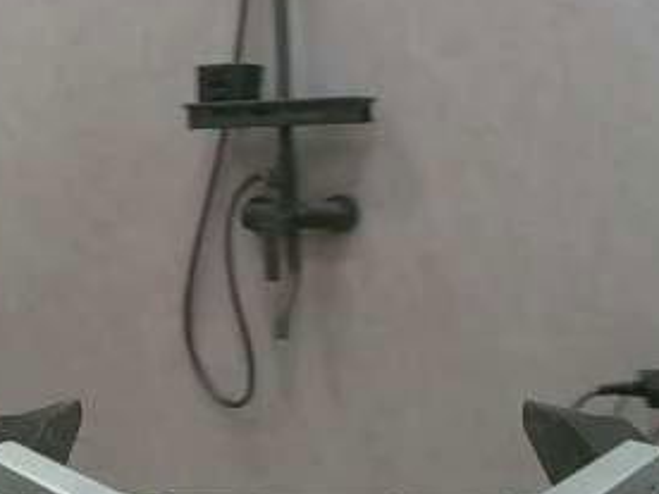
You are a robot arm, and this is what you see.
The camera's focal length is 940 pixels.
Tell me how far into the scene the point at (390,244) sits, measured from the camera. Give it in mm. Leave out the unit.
1521
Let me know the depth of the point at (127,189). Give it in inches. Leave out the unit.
65.4
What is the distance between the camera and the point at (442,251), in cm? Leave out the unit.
149.5
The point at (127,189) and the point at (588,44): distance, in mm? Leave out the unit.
815
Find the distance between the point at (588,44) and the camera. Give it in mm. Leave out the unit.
1377
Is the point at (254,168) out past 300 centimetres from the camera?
No
